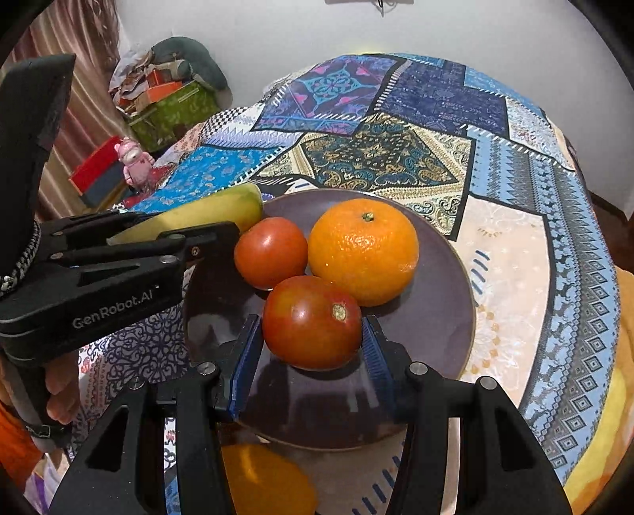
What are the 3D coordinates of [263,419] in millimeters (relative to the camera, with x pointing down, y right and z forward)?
(84, -25, 110)

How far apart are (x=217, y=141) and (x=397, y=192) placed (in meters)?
0.362

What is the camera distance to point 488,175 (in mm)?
214

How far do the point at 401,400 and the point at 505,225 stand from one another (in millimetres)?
197

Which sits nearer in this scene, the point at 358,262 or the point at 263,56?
the point at 358,262

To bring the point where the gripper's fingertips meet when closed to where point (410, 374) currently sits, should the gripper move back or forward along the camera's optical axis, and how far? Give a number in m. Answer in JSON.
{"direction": "back", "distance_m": 0.058}

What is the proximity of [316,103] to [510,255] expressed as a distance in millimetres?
373

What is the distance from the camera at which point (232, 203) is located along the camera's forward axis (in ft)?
0.501

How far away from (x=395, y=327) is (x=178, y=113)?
59.58 inches

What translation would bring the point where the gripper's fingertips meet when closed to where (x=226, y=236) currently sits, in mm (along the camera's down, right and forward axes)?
(-52, -50, 7)

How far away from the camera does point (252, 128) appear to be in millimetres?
389

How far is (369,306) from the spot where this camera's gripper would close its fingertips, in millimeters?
37

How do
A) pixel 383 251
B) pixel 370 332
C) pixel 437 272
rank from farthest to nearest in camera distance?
pixel 437 272
pixel 383 251
pixel 370 332

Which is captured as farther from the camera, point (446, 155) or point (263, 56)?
point (263, 56)

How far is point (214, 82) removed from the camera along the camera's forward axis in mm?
1108

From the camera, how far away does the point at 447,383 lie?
69 mm

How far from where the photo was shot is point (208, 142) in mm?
411

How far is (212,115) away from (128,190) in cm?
88.6

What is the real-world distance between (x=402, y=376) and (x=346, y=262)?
0.223 ft

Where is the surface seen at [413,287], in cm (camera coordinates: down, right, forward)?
(1.7, 7.1, 15.7)

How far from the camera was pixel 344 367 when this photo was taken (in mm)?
134

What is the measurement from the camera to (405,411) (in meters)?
0.060

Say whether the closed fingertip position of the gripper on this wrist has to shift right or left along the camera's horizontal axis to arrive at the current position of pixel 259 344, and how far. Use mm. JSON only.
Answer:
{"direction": "left", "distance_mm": 24}

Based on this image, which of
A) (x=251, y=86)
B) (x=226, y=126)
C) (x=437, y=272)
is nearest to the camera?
(x=437, y=272)

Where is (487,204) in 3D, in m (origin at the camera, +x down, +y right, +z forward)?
(-0.059, 0.180, 0.196)

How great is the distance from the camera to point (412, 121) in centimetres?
27.6

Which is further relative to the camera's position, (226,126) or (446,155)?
(226,126)
